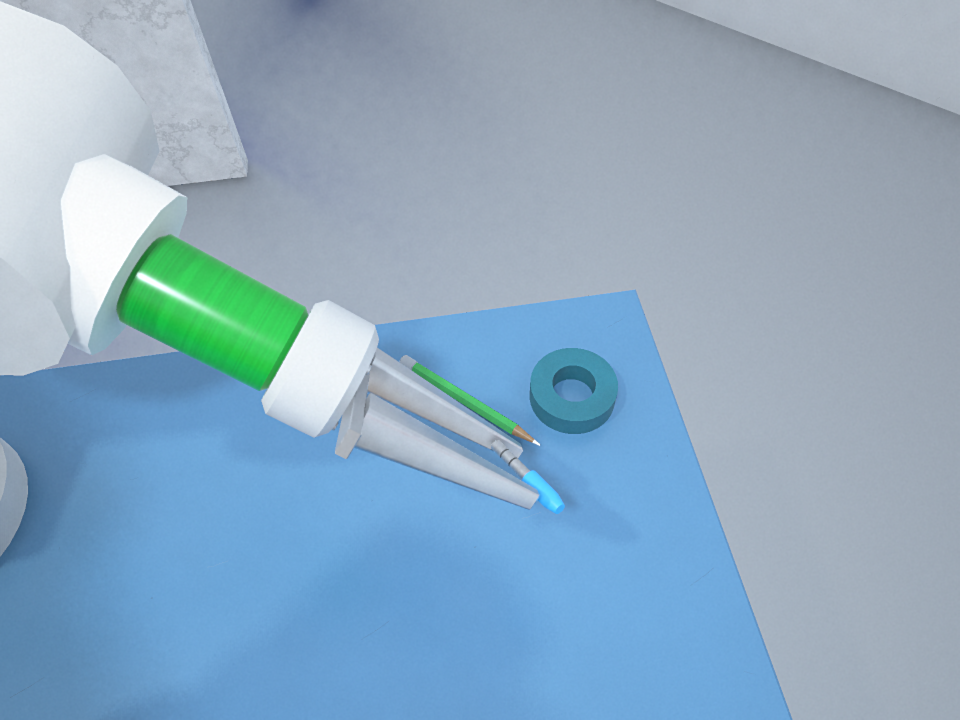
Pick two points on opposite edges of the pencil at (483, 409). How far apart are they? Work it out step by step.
Physical size ≈ 12.7 cm
Edges: (401, 358), (539, 444)
Size in pixels = sqrt((539 - 401)^2 + (444 - 358)^2) = 163 px
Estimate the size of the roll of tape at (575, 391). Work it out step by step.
Physical size ≈ 6.4 cm
Edges: (530, 391), (617, 391)
Size in pixels = 617 - 530 = 87 px
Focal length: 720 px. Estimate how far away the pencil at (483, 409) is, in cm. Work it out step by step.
Depth = focal length * physical size / size in pixels = 720 * 12.7 / 163 = 56.1 cm
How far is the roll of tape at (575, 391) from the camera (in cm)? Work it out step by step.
Depth = focal length * physical size / size in pixels = 720 * 6.4 / 87 = 53.0 cm
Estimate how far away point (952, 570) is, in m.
1.365
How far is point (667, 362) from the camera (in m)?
1.652
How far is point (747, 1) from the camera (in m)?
2.320
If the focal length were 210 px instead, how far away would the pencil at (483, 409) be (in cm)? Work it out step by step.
Depth = focal length * physical size / size in pixels = 210 * 12.7 / 163 = 16.4 cm
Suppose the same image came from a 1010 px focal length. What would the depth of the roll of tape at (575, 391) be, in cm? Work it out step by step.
Depth = focal length * physical size / size in pixels = 1010 * 6.4 / 87 = 74.3 cm
